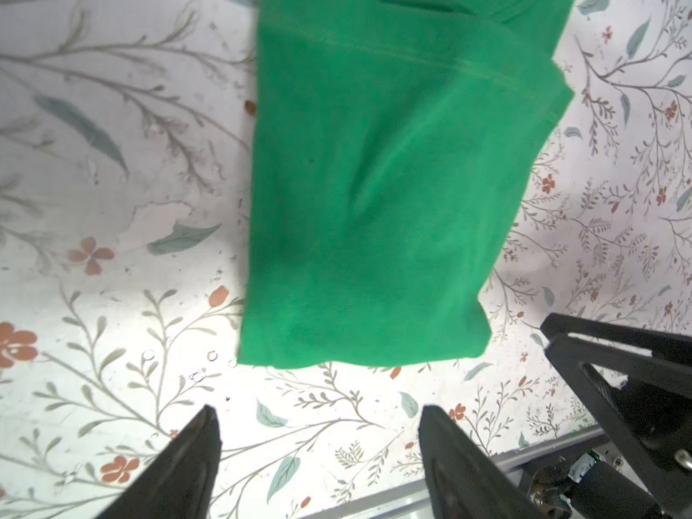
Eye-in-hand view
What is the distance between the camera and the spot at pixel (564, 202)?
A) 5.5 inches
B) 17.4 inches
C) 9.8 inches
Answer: C) 9.8 inches
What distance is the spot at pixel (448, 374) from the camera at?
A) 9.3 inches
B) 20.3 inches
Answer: A) 9.3 inches
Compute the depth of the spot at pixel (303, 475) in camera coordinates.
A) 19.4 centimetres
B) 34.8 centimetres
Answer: A) 19.4 centimetres
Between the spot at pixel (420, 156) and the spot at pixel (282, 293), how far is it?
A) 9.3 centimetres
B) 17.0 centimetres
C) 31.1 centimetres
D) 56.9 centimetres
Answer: A) 9.3 centimetres
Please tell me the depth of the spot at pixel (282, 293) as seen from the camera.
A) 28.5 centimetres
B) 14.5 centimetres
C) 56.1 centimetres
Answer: B) 14.5 centimetres
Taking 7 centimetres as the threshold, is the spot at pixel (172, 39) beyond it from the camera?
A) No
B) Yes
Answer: B) Yes
